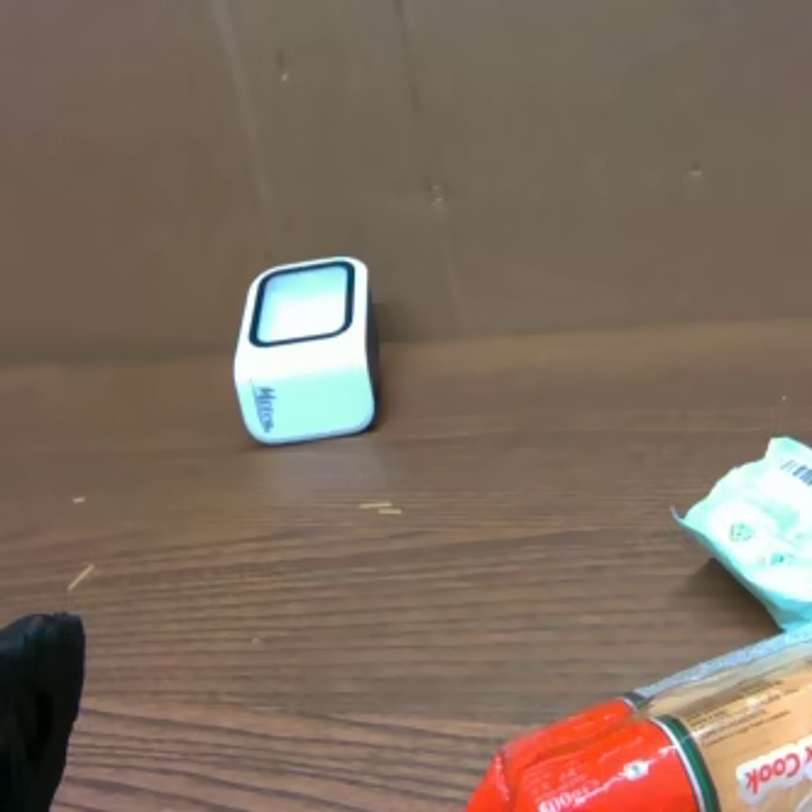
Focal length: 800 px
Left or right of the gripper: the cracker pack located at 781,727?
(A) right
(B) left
(A) right
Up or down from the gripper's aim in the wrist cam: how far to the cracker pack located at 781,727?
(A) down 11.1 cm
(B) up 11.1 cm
(A) down 11.1 cm
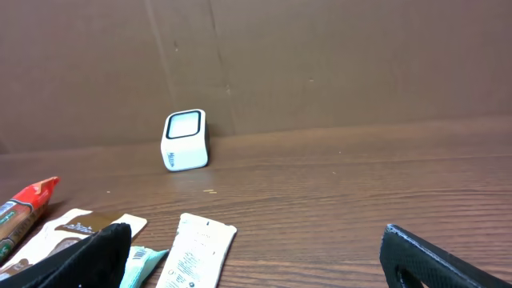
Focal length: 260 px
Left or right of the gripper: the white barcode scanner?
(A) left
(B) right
(A) left
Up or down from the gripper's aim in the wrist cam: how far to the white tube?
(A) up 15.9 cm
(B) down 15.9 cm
(B) down 15.9 cm
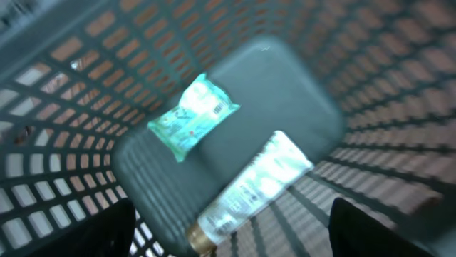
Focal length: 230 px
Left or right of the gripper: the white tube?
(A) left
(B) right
(B) right
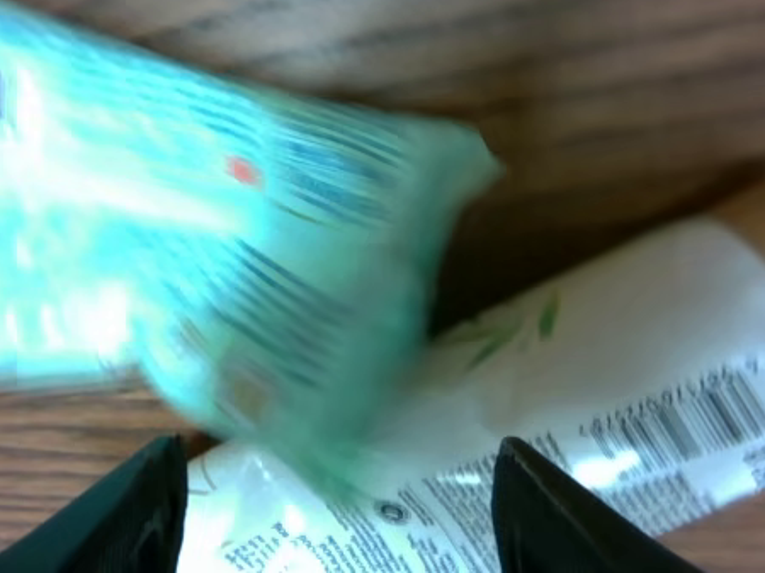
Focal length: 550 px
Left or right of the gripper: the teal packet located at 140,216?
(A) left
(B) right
(A) left
